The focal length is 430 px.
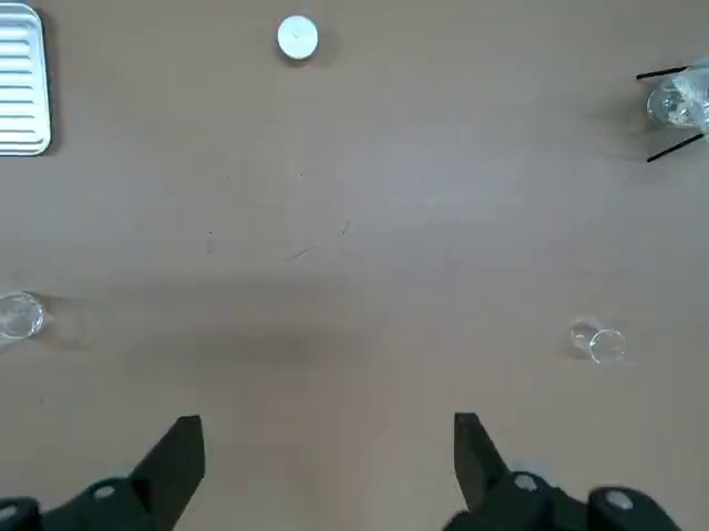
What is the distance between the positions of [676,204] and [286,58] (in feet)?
1.953

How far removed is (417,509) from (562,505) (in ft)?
2.141

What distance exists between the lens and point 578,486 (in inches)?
25.92

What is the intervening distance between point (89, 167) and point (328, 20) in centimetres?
39.6

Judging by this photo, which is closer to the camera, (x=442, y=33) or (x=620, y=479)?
(x=442, y=33)

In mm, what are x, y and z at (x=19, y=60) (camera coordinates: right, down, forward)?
(-462, -285, 586)

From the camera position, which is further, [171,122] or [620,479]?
[620,479]

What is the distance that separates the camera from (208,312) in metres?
0.629

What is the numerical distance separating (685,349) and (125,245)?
84.1 centimetres

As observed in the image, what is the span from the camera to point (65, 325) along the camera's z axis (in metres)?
0.629

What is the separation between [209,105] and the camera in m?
0.598

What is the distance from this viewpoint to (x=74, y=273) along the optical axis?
24.45 inches

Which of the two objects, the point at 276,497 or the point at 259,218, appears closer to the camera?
the point at 259,218

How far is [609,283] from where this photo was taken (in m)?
0.627

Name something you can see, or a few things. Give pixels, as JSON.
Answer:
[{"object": "beaker", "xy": [17, 314]}]

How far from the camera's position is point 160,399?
0.641m

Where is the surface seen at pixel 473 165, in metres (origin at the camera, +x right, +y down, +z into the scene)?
(0.167, -0.145, 0.609)

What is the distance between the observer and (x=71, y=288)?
62.3 cm
